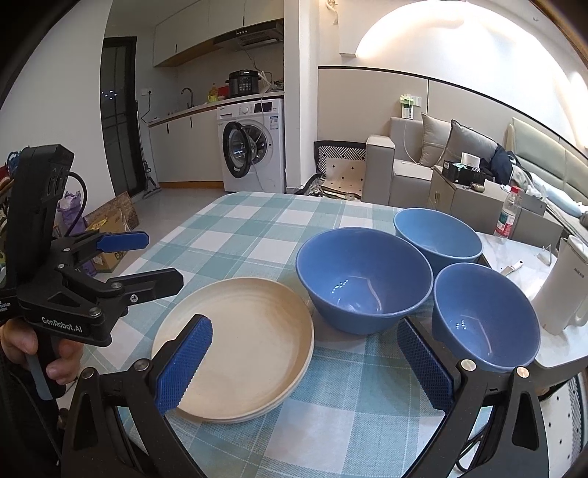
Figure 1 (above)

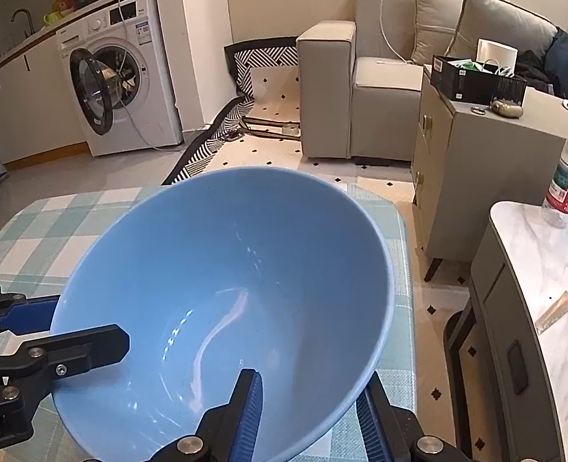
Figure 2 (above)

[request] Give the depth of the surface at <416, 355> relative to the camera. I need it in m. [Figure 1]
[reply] 0.08
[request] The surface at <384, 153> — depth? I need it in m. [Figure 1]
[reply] 1.23
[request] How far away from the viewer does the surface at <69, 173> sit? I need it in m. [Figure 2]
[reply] 1.74
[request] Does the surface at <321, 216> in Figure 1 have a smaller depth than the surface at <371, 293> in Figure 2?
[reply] No.
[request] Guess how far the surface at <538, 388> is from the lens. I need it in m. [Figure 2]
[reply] 0.30
